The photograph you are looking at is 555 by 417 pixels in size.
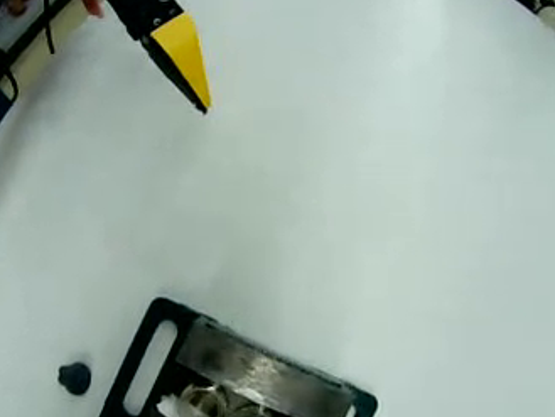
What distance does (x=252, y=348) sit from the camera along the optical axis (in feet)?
0.46

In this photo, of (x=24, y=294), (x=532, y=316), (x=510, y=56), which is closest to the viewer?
(x=24, y=294)

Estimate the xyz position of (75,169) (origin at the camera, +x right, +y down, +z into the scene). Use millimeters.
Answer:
(-126, -29, 200)

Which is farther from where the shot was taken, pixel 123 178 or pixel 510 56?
pixel 510 56

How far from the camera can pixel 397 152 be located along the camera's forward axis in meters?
0.23

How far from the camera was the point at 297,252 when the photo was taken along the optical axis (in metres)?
0.20

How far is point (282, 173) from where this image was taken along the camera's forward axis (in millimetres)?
213

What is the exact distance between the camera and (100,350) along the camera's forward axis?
166 millimetres

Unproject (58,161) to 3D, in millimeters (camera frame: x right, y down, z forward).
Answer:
(-141, -36, 201)

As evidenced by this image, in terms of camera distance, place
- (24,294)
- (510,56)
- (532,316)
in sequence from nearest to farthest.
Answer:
(24,294) < (532,316) < (510,56)

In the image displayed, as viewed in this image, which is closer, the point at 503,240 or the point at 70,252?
the point at 70,252

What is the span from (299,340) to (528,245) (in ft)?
0.62

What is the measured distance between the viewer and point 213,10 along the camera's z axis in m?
0.26

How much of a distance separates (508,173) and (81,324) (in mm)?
313

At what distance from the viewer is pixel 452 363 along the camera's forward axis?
18.5 centimetres

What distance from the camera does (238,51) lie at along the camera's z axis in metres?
0.24

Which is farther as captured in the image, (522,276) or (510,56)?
(510,56)

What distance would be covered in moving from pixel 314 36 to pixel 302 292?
0.634 feet

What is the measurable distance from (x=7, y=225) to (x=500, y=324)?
13.05 inches

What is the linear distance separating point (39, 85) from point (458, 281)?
1.077ft

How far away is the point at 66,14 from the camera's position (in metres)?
1.21

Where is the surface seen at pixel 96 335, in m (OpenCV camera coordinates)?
(-0.099, 0.067, 0.169)

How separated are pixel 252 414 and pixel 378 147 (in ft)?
0.58
